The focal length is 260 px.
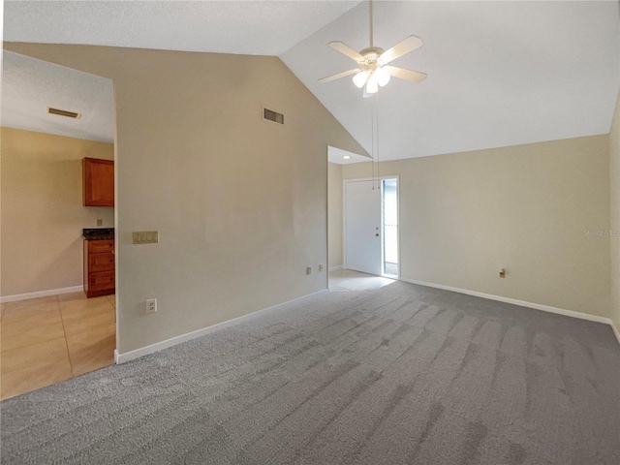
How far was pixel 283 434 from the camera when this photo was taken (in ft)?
5.39

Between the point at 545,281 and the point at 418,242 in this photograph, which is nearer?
the point at 545,281

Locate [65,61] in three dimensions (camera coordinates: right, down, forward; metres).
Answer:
(-1.99, -1.39, 2.14)

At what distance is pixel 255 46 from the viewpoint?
3107 mm

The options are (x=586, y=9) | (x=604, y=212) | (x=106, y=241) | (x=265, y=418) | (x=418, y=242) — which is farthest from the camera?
(x=418, y=242)

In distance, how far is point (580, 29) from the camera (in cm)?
232

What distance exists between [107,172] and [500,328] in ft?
20.7

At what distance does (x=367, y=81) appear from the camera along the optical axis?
2463mm

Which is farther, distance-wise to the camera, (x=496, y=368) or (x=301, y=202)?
(x=301, y=202)

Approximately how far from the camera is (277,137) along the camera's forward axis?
3.71m

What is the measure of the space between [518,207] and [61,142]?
7358mm

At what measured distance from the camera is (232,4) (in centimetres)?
219

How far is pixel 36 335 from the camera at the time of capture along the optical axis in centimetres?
292

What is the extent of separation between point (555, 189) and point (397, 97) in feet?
8.41

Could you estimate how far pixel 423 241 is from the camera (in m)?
5.11

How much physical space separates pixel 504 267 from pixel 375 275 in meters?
2.40

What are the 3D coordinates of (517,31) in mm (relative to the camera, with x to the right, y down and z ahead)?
(1964, -1899, 2484)

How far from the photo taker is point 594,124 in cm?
327

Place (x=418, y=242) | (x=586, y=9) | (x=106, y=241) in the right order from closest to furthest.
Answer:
(x=586, y=9) < (x=106, y=241) < (x=418, y=242)

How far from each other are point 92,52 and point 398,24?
116 inches

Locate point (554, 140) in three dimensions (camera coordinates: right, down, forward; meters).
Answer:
(3.41, -1.28, 3.67)

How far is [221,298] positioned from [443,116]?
13.2 ft

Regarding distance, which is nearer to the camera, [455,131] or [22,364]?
[22,364]
